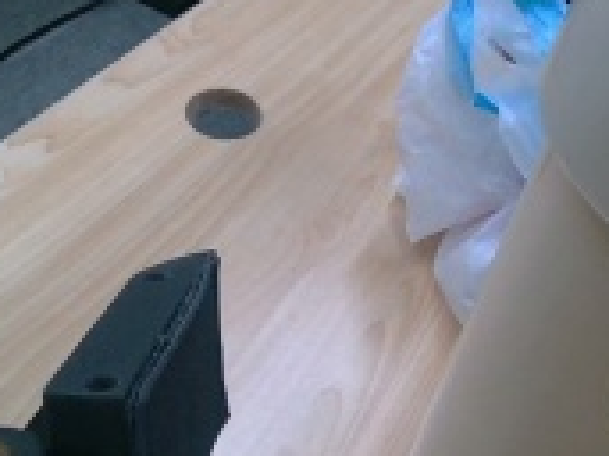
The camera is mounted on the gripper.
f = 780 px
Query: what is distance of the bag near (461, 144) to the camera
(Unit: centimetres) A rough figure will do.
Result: 40 centimetres
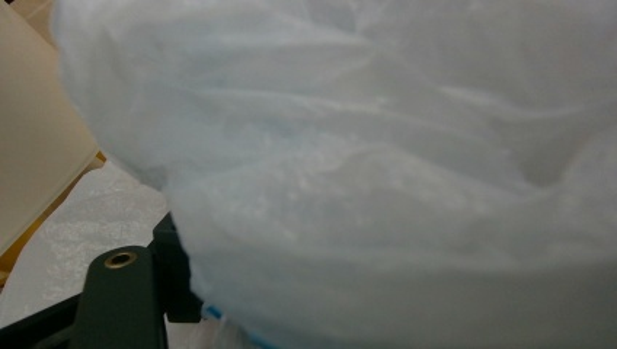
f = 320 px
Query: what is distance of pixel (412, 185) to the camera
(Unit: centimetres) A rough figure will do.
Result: 12 centimetres
